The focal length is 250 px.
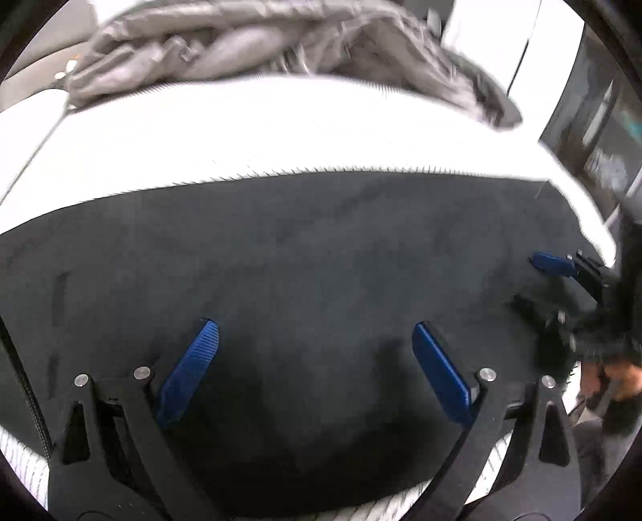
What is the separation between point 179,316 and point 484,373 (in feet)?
0.530

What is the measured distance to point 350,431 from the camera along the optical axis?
112mm

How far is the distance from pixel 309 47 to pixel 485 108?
0.715m

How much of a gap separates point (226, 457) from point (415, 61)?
37.53 inches

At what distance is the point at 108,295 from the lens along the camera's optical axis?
0.416 ft

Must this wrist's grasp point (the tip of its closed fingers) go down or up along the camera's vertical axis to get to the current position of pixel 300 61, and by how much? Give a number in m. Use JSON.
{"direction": "up", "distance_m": 0.574}

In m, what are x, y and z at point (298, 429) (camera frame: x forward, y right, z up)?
(0.109, -0.009, -0.096)

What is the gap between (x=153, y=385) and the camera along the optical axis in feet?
0.199

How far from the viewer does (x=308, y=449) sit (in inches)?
4.03

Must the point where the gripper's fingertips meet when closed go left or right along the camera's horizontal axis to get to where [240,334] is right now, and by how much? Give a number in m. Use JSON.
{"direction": "left", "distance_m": 0.043}

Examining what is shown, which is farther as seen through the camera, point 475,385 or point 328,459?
point 328,459

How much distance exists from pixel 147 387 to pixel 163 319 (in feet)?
0.265

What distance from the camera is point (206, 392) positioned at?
0.367 feet

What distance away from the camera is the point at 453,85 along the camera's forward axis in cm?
63.5

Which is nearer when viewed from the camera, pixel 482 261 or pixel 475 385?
pixel 475 385

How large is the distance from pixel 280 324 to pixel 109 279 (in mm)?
131

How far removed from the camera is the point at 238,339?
134mm

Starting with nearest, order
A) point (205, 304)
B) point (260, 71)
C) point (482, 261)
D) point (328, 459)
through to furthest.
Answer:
1. point (328, 459)
2. point (205, 304)
3. point (482, 261)
4. point (260, 71)

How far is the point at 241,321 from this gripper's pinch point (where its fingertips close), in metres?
0.046

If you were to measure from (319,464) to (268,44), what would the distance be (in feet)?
2.443

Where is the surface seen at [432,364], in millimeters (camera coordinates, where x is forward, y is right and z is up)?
(92, 52, -49)

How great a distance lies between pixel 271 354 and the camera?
0.133m

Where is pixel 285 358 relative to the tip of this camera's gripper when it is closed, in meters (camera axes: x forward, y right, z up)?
(0.002, -0.017, -0.026)

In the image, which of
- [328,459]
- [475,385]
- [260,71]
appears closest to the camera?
[475,385]

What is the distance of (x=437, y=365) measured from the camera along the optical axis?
0.087 meters

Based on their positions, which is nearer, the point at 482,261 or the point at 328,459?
the point at 328,459

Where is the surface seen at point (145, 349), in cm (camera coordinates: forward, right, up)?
(11.6, -10.3, -5.9)
